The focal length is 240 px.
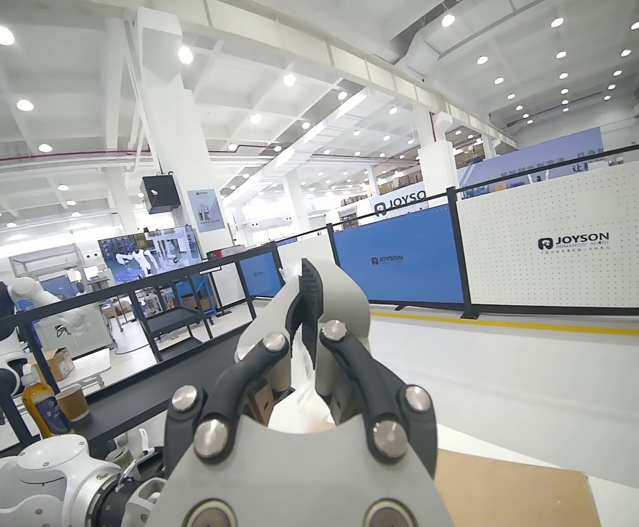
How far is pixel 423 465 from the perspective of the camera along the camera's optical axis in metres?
0.05

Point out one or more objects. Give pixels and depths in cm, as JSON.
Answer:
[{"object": "box", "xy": [523, 493], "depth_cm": 20.3}]

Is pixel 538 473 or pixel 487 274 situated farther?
pixel 487 274

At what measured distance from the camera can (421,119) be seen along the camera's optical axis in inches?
204.09

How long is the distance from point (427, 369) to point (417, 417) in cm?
190.1

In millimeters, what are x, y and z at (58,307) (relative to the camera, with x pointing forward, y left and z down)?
(530, 571, 100)

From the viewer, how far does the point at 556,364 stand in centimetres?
132.7

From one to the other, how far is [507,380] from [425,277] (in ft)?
3.24

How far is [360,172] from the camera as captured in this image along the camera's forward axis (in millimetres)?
6311

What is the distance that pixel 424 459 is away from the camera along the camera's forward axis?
0.06 metres

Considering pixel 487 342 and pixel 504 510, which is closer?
pixel 504 510

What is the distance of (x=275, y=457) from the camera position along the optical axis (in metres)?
0.05

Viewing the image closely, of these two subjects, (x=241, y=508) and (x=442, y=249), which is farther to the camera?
(x=442, y=249)

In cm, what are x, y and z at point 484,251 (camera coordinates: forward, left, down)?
(189.7, -141.4, -8.6)

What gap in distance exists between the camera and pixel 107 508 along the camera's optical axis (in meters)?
0.23

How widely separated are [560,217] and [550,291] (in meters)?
0.53

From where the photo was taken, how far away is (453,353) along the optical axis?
5.672 ft

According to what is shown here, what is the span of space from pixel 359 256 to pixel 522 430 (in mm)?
1796
